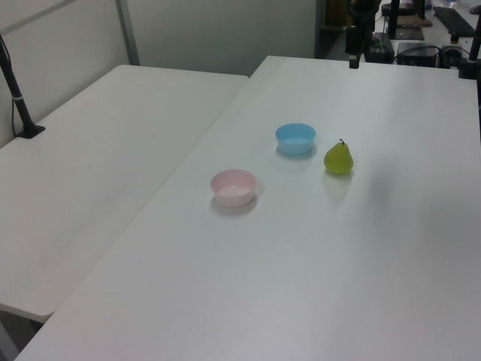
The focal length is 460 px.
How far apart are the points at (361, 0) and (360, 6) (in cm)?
1.3
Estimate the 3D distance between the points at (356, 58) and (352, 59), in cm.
0.9
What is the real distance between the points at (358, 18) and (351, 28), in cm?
3.2
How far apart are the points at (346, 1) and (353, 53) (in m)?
0.112
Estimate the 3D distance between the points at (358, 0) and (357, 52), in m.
0.109
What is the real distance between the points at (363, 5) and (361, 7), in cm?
0.5
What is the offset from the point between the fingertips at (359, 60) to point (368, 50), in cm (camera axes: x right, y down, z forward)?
2.8, -2.9, 2.1
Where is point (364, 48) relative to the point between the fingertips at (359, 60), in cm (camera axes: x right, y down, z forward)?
1.7, -3.6, 2.3
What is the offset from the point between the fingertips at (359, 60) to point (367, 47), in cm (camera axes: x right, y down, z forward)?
2.5, -3.6, 1.7
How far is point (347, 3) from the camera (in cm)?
101.1
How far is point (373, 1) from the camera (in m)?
0.988
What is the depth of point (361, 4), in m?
0.991
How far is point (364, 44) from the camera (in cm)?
111.9
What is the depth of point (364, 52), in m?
1.131
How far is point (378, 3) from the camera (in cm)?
100.4
